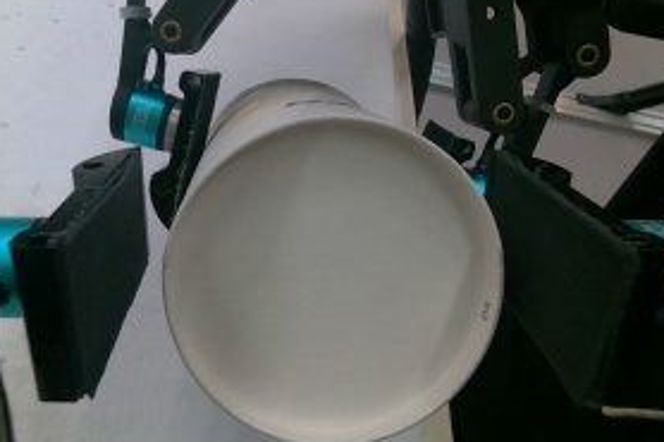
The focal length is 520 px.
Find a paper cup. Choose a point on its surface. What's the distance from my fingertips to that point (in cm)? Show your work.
Where the fingertips would meet: at (311, 210), depth: about 11.4 cm
Paper cup: at (333, 264), depth: about 7.7 cm
Ahead = object depth - fingertip depth = 7.7 - 11.4 = -3.7 cm
Right of the fingertips: about 0.0 cm
Down from the fingertips: about 0.6 cm
Total distance = sqrt(ahead^2 + right^2 + down^2) = sqrt((-3.7)^2 + 0.0^2 + 0.6^2) = 3.7 cm
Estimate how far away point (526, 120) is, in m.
0.128
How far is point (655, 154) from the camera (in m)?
0.426
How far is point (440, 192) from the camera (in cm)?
7.6
